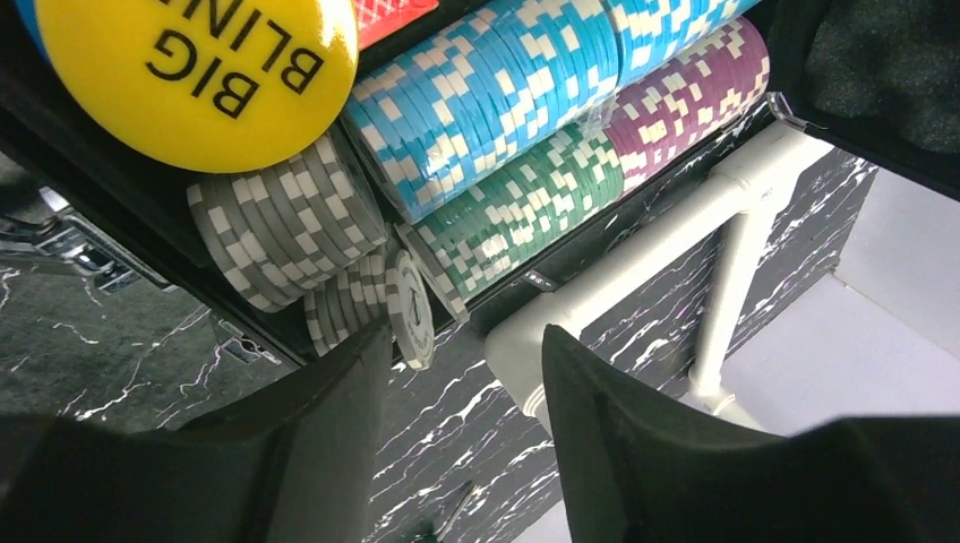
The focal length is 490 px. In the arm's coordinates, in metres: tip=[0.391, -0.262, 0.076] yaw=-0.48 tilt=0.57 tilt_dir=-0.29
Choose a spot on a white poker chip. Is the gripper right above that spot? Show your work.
White poker chip: at (408, 300)
Going straight down, the gripper lands at: (448, 315)
Error right in the picture ≈ -0.010 m
Error up in the picture ≈ 0.006 m
Picture right, in the arm's axes = (cos(yaw), sin(yaw)) = (cos(-0.48), sin(-0.48)) = (0.887, -0.462)
Picture up, in the arm's axes = (-sin(yaw), cos(yaw)) = (0.462, 0.887)
Move = error right * picture right + error up * picture up = -0.010 * (0.887, -0.462) + 0.006 * (0.462, 0.887) = (-0.006, 0.010) m
Goal = tip + move = (0.391, -0.262) + (-0.006, 0.010) = (0.385, -0.252) m
Distance to move = sqrt((-0.006)^2 + 0.010^2) = 0.012 m
Lined up (within 0.02 m)? 0.012 < 0.02, so yes
